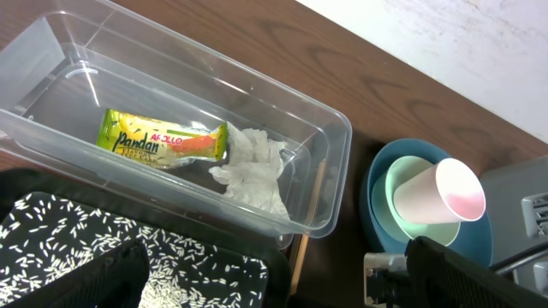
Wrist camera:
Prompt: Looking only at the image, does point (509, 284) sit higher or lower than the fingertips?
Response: Lower.

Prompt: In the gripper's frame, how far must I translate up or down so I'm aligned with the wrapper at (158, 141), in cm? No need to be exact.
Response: Down 5 centimetres.

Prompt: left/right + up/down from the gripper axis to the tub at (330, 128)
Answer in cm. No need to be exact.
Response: Right 6 centimetres and down 4 centimetres.

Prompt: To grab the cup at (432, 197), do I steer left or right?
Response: Right.

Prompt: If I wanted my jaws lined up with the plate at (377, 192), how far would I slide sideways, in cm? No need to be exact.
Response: Right 13 centimetres.

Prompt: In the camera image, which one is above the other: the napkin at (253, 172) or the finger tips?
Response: The napkin at (253, 172).

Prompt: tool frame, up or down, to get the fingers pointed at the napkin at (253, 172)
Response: Down.

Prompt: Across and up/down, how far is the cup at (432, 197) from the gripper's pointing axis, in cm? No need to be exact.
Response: Right 18 centimetres and down 11 centimetres.

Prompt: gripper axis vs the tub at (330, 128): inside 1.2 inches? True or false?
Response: False.

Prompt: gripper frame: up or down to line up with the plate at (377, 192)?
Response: Down.

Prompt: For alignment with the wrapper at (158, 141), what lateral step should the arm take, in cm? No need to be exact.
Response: Left 13 centimetres.

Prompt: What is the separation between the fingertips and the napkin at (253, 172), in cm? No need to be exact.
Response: 20 centimetres.

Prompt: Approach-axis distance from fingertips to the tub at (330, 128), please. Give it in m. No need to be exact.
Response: 0.21 metres.

